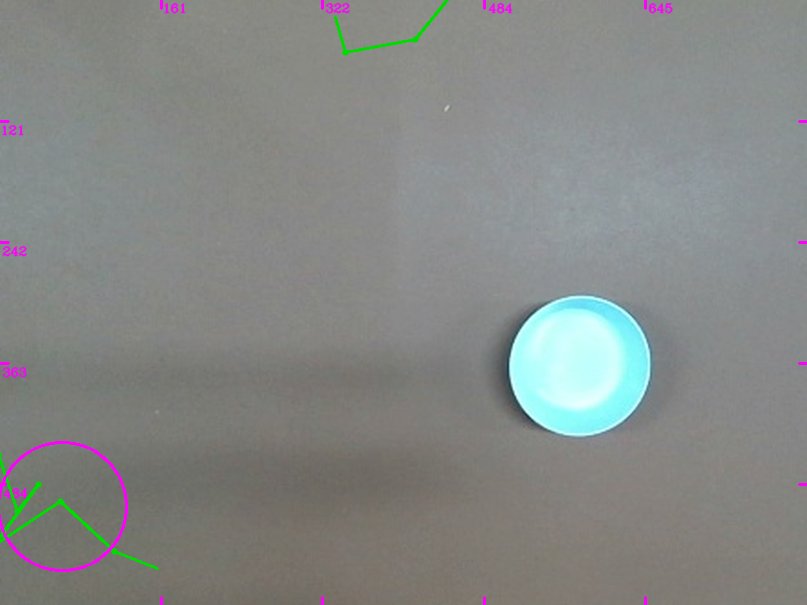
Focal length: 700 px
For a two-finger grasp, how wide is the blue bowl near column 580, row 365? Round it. 5 in
